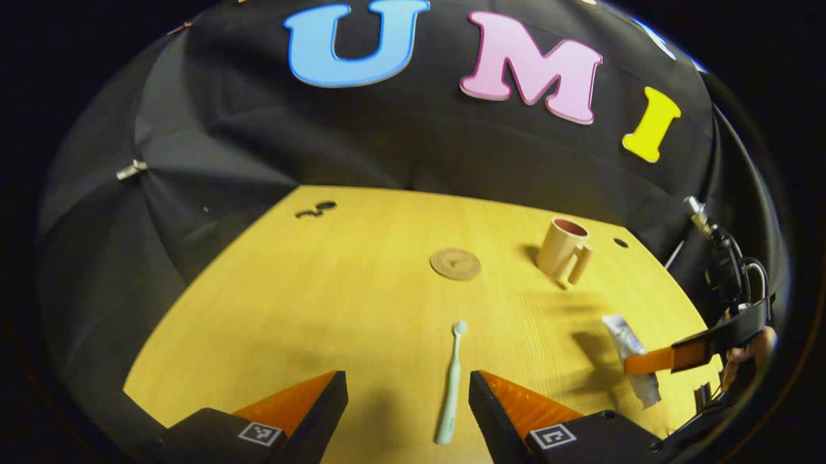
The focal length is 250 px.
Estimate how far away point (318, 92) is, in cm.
41.5
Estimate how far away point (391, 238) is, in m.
0.48
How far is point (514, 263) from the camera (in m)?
0.44
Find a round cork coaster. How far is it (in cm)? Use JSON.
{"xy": [455, 263], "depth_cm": 42.6}
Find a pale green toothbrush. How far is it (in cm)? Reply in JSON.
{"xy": [452, 382], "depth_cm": 24.3}
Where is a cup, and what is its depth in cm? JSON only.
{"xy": [561, 247], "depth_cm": 38.2}
